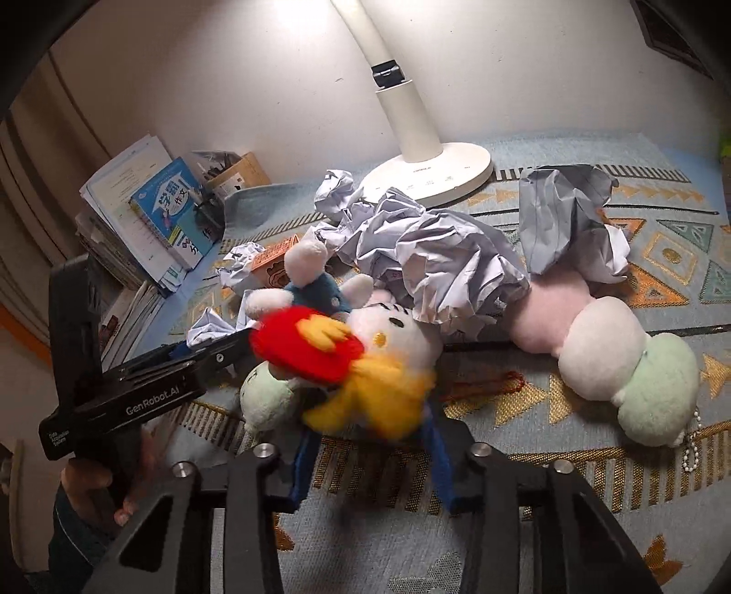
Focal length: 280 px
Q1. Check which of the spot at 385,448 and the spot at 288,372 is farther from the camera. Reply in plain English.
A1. Probably the spot at 385,448.

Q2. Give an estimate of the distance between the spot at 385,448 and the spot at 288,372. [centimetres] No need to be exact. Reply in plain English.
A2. Just about 7 cm.

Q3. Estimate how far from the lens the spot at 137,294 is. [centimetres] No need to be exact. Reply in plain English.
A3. Roughly 41 cm from the viewpoint.

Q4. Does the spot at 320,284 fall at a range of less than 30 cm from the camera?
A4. yes

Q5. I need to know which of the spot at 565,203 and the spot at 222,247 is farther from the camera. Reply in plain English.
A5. The spot at 222,247 is further away.

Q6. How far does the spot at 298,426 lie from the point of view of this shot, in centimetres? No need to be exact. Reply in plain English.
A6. Around 10 cm.

